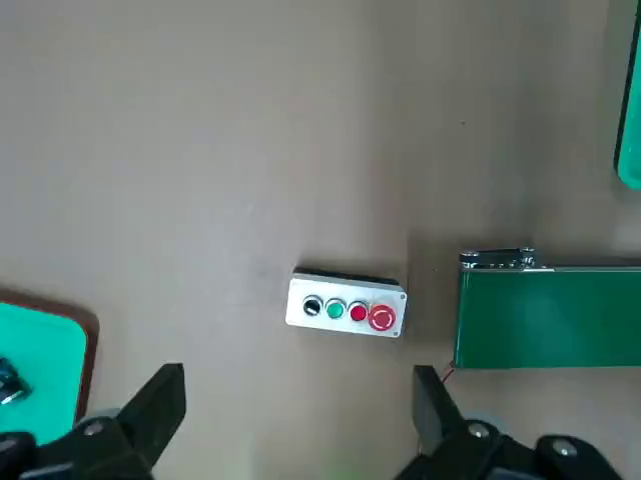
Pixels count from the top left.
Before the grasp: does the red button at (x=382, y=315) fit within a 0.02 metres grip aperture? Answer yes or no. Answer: no
